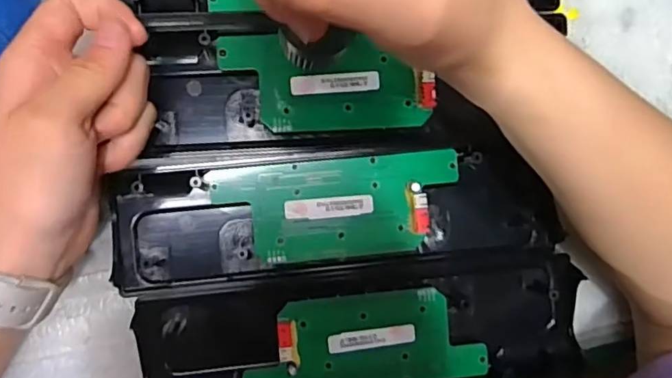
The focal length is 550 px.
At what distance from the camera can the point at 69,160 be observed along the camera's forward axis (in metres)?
0.207

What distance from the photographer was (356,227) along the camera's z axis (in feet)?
1.000

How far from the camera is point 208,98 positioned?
0.304 meters

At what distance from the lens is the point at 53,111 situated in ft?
0.667

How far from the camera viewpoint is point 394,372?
1.013 ft

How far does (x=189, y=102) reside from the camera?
0.303 meters

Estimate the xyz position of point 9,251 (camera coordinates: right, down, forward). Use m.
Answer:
(-0.132, 0.025, 0.214)

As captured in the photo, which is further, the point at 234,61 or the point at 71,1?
the point at 234,61

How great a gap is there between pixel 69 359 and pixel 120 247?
0.228 feet

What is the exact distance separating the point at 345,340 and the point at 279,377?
4.2cm

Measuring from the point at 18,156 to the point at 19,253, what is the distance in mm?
40

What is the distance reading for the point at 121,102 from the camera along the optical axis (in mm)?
238

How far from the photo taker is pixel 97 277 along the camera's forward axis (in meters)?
0.296

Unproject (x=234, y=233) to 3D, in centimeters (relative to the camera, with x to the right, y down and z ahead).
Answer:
(-5.8, 2.5, 30.7)

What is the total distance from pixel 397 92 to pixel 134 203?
0.158 m

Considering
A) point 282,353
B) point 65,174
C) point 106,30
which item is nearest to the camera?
point 65,174

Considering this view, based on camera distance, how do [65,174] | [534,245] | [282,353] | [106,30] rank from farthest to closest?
[534,245] → [282,353] → [106,30] → [65,174]

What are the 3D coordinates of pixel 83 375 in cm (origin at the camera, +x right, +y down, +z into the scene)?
(-14.0, 10.4, 29.4)

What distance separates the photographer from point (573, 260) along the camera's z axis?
1.057 feet

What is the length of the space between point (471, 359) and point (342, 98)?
165mm

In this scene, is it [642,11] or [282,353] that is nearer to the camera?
[282,353]

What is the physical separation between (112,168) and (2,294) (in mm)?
70

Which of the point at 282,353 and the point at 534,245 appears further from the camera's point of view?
the point at 534,245
